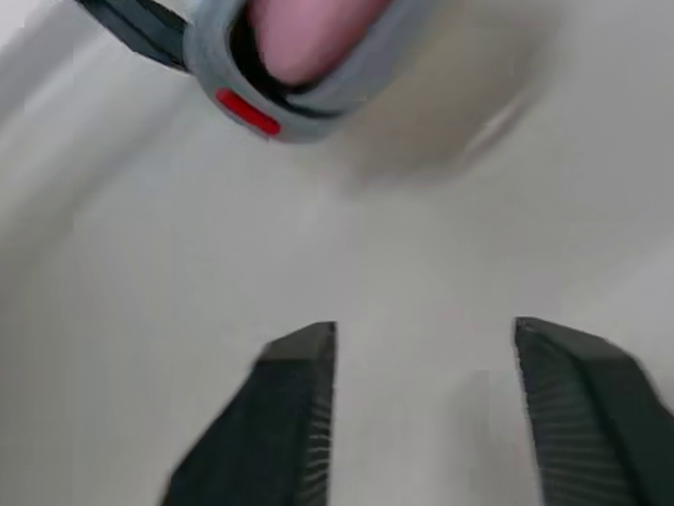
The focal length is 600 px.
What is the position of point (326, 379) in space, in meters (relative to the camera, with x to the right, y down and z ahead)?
(-0.001, 0.018, 0.082)

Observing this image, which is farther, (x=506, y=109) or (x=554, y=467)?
(x=506, y=109)

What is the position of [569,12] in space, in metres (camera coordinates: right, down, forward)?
(0.059, -0.061, 0.152)

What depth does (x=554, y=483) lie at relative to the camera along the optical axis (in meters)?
0.077

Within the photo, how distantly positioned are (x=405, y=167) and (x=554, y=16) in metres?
0.054

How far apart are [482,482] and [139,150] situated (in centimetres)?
21.3

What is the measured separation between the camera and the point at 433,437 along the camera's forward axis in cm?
9.6

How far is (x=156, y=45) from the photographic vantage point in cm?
18.7

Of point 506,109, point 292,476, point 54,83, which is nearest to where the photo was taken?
point 292,476

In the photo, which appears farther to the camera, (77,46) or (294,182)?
(77,46)

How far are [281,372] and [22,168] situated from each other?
0.299 m

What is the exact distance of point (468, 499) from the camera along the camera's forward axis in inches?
3.41

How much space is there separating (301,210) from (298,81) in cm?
4.8

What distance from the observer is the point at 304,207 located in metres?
0.178

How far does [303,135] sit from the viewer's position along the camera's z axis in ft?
0.497

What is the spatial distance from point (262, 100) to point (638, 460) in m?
0.111

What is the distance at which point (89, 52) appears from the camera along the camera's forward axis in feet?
1.099

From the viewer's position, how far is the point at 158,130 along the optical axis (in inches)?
10.01

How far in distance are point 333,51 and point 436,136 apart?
0.041 m

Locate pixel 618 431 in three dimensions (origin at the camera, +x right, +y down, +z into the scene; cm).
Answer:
(3.0, 1.9, 6.1)

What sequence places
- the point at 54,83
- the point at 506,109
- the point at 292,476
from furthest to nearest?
the point at 54,83 > the point at 506,109 > the point at 292,476

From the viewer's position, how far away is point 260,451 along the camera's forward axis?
63 millimetres
